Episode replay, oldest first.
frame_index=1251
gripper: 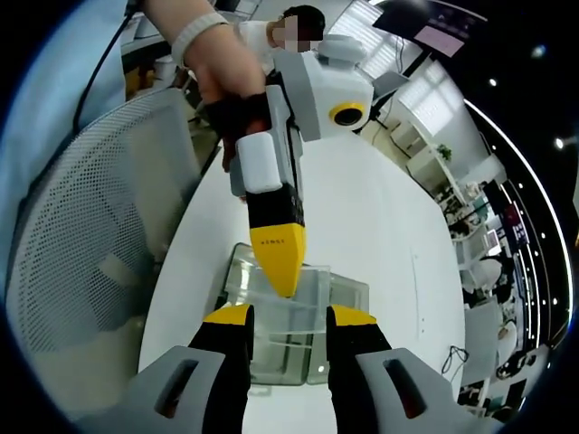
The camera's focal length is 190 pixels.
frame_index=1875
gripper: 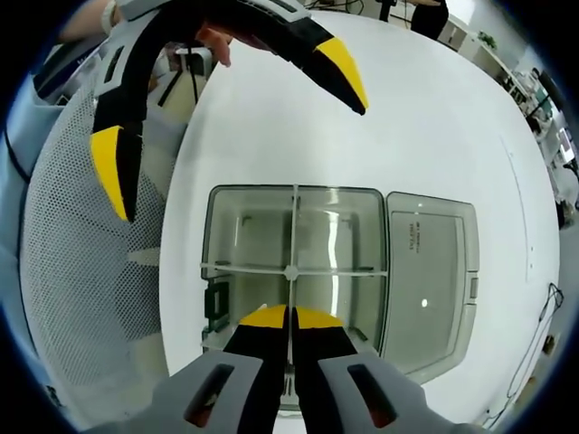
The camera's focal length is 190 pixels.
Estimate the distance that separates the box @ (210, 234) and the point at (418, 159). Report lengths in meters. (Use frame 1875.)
0.21 m
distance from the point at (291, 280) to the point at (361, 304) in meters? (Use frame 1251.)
0.23 m
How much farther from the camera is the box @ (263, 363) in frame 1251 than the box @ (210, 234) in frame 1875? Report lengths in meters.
0.08 m
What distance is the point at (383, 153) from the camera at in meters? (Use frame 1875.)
0.17 m
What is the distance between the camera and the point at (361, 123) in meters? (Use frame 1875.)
0.18 m
